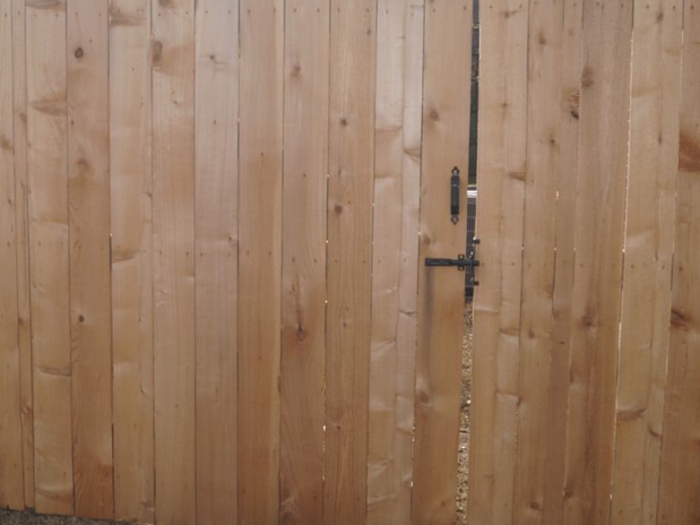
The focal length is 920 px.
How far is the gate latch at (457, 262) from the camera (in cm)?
277.9
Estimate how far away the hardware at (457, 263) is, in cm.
277.9
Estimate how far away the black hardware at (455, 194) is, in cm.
276.0
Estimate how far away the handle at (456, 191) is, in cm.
276.0
